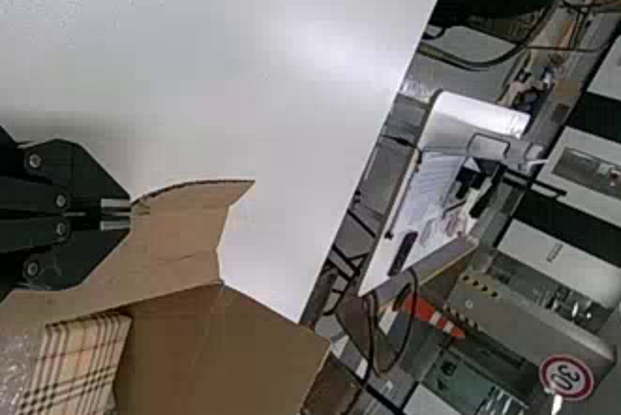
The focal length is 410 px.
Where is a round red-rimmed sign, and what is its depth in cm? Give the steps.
Position in the image: (567, 376)
Opposite edges: (567, 355), (567, 399)
Size in pixels = 399 - 355 = 44 px
Actual size ≈ 44.6 cm
Distance from the camera = focal length * actual size / size in pixels = 410 * 44.6 / 44 = 415.6 cm
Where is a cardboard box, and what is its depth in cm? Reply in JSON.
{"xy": [222, 361], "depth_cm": 26.3}
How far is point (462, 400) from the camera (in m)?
8.310
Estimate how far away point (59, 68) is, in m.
0.217
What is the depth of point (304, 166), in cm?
43.5
